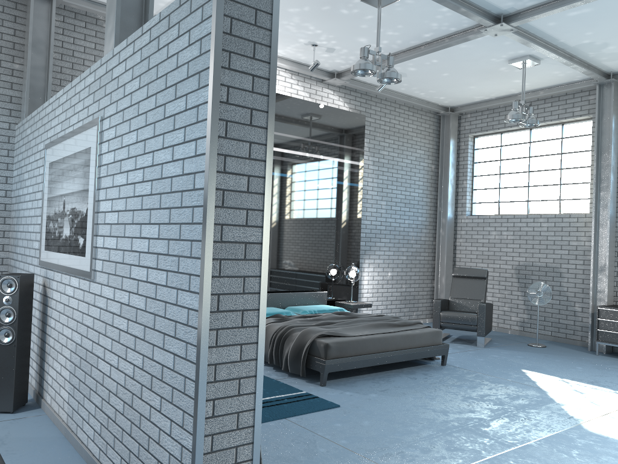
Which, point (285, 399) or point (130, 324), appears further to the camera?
point (285, 399)

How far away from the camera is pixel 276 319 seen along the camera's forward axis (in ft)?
20.8

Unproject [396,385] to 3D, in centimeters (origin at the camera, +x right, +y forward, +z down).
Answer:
(88, 534, 153)

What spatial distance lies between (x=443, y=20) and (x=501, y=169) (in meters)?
4.09

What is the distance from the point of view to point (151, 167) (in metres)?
2.67

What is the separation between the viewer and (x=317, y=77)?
808cm

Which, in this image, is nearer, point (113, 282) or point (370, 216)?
point (113, 282)

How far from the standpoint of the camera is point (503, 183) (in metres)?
9.47

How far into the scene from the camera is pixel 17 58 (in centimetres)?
574

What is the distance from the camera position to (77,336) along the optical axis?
354 centimetres

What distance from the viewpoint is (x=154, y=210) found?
2.61m

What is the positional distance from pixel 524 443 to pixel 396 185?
5.99m

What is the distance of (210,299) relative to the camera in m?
2.18

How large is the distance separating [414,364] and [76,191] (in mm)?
4342

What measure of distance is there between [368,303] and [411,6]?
424cm

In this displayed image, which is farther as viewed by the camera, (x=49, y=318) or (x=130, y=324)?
(x=49, y=318)

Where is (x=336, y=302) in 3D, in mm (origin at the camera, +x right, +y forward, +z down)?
(420, 8192, 1076)

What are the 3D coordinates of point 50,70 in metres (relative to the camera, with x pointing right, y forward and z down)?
(-2.74, 5.67, -1.71)

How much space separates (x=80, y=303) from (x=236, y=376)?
1743 millimetres

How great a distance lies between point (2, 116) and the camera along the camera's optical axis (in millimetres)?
5657

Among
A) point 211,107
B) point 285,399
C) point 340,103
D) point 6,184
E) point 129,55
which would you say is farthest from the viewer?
point 340,103

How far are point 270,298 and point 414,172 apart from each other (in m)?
3.90

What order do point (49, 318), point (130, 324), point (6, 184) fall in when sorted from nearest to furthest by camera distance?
point (130, 324)
point (49, 318)
point (6, 184)
